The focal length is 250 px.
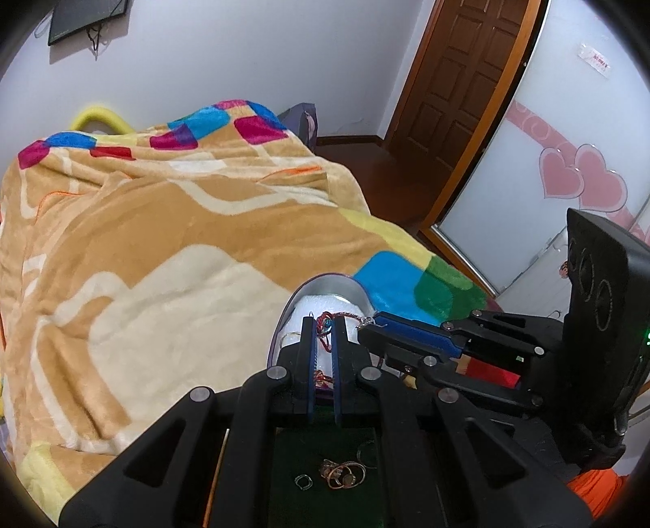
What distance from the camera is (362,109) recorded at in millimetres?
1667

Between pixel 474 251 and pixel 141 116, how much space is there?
5.806 feet

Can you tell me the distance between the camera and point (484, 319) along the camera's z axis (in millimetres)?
133

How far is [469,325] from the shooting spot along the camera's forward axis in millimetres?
134

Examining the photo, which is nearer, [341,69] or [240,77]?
[240,77]

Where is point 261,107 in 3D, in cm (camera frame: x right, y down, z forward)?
(-17.4, -41.7, 56.8)

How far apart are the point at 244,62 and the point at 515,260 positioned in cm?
163.1

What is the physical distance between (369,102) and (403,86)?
13.04 inches

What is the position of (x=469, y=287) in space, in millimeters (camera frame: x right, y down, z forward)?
(183, 33, 279)

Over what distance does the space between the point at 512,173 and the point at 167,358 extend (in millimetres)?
1183

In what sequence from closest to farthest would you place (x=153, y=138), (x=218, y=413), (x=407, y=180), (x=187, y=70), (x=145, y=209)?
(x=218, y=413) → (x=145, y=209) → (x=153, y=138) → (x=187, y=70) → (x=407, y=180)

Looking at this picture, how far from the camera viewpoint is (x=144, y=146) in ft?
1.408

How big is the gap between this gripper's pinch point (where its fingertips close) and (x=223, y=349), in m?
0.090

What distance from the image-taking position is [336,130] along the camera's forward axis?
1707 mm

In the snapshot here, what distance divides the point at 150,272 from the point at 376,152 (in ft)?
6.703

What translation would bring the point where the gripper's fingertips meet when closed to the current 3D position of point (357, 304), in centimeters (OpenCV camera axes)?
(2.6, -0.1, 6.5)

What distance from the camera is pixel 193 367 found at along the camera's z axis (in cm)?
15.2

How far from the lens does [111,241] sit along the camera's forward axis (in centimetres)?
17.2

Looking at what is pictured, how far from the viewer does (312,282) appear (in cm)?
19.3

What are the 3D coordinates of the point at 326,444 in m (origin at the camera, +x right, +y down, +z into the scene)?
(0.001, 0.121, 0.132)

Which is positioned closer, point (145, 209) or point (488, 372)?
point (488, 372)

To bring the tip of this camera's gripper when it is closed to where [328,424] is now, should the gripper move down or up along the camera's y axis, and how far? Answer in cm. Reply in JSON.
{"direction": "down", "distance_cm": 7.4}

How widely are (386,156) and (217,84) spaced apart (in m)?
1.428

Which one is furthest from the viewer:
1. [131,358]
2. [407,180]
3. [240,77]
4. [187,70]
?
[407,180]

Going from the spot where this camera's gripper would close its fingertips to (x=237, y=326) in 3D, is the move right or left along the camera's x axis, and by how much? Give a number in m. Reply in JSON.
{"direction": "left", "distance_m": 0.068}

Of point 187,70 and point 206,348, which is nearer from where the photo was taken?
point 206,348

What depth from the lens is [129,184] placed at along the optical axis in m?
0.214
